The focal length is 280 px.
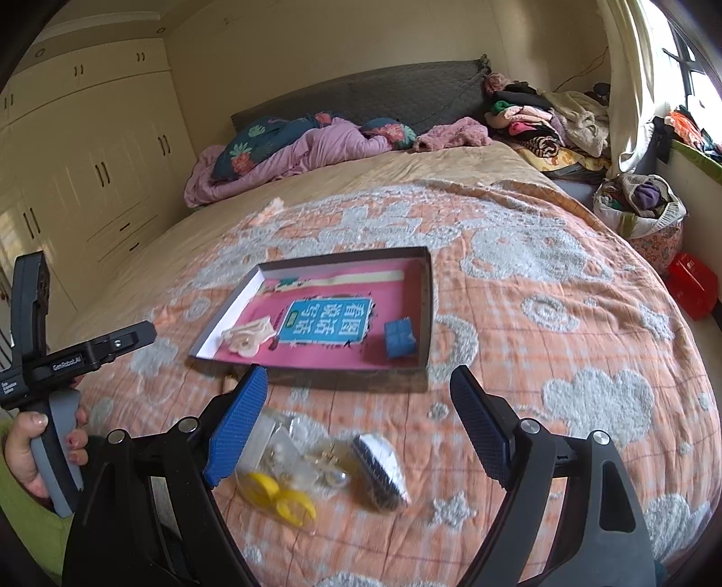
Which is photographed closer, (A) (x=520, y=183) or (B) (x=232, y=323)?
(B) (x=232, y=323)

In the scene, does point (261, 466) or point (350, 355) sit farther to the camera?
point (350, 355)

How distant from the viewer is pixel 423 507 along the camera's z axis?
0.167 m

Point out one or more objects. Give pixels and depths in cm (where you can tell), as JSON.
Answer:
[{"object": "small comb-like clip", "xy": [379, 470], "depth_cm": 18.2}, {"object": "red box", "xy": [691, 285]}, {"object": "small blue box", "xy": [400, 339], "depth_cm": 27.8}, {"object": "shallow box", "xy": [424, 312]}]

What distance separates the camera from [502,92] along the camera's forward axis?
1205 millimetres

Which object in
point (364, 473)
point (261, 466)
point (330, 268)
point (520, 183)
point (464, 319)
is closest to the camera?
point (364, 473)

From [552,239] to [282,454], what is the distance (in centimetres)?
51.7

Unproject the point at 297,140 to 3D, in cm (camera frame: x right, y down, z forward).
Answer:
(-35.8, -90.7, 140.2)

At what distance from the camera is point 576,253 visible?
1.133 ft

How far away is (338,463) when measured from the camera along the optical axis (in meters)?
0.202

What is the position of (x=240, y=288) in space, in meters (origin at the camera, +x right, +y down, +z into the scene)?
(-0.198, -0.014, 0.435)

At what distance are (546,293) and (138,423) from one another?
23.72 inches

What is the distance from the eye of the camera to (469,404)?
0.094 metres

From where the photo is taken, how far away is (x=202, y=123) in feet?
6.925

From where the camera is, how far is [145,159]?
175.0 cm

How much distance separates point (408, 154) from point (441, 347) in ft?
4.123

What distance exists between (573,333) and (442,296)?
0.181 meters

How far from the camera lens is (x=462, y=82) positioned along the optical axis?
4.635 feet
